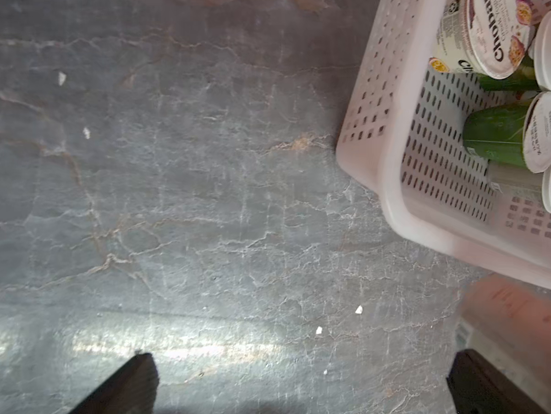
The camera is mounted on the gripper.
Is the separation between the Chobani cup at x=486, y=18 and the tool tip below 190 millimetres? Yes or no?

No.

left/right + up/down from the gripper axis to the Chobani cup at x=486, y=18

151 millimetres right, 92 millimetres up.

